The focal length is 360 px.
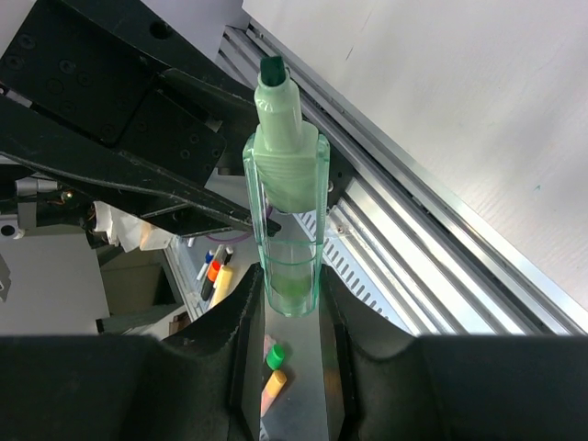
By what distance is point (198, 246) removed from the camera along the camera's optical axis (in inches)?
30.11

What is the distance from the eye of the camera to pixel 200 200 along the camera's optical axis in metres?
0.143

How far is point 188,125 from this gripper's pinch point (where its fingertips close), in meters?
0.099

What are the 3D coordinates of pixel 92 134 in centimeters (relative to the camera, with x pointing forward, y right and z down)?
(16.6, -9.5, -4.2)

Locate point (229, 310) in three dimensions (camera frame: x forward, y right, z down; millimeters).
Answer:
(93, -18, 22)

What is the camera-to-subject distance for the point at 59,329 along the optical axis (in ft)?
6.302

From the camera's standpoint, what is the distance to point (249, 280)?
0.386ft

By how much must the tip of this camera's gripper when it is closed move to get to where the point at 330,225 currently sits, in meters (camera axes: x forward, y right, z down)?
(0.296, 0.042, -0.018)

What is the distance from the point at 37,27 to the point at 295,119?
0.131 metres

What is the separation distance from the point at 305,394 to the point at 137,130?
43.9 cm

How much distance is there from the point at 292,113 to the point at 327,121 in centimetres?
37.6

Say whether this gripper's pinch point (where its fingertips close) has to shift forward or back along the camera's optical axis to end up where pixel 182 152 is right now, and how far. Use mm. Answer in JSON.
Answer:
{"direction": "forward", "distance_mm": 42}

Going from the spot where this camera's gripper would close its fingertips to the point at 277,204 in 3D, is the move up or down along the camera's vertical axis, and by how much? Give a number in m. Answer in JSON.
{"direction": "up", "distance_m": 0.026}

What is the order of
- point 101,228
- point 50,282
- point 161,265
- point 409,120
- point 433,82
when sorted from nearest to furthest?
point 433,82
point 409,120
point 101,228
point 50,282
point 161,265

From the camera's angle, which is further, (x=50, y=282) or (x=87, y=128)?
(x=50, y=282)

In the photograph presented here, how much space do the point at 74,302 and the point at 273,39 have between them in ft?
6.863

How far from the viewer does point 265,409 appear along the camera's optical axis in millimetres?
567

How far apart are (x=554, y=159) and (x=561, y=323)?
121 millimetres

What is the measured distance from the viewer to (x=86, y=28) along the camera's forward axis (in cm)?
15.2

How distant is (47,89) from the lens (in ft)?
0.501

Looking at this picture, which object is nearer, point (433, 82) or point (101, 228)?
point (433, 82)

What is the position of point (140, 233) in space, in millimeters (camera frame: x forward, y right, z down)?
(875, -385, 23)

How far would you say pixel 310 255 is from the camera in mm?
136

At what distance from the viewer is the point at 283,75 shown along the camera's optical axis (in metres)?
0.081

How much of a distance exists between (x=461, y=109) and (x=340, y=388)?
0.991 feet

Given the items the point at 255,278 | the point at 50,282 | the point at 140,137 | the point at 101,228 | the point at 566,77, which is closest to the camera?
the point at 255,278

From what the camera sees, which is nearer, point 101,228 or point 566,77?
point 566,77
